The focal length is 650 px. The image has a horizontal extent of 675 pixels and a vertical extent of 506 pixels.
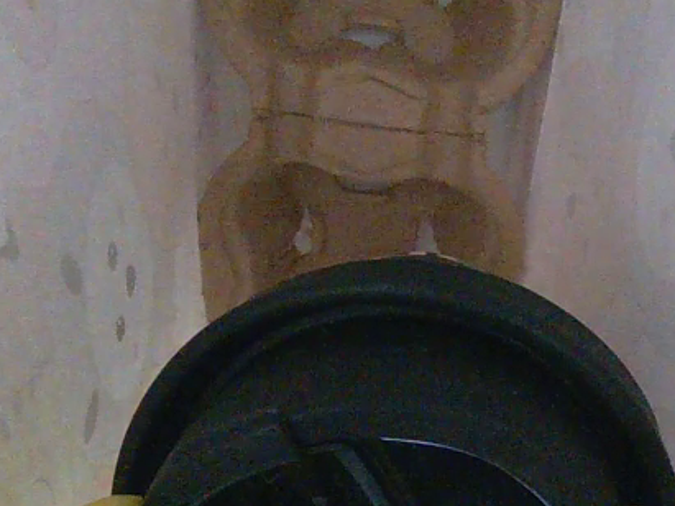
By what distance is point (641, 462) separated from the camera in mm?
86

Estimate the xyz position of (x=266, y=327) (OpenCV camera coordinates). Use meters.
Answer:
(-0.010, 0.010, 0.089)

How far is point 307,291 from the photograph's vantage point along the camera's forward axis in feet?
0.284

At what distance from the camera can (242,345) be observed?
3.54 inches

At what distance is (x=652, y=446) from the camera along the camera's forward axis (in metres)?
0.085

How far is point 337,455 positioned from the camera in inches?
2.93

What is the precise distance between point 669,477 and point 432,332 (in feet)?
0.132

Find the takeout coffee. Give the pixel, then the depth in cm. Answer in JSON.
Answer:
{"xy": [381, 490], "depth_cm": 7.5}

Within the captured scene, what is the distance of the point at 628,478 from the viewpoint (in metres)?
0.087

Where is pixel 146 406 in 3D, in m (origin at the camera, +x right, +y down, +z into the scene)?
(-0.028, 0.022, 0.094)

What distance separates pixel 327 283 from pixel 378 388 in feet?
0.060

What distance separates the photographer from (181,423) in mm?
95

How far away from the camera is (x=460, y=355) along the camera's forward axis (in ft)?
0.266

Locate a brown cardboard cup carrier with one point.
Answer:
(367, 130)
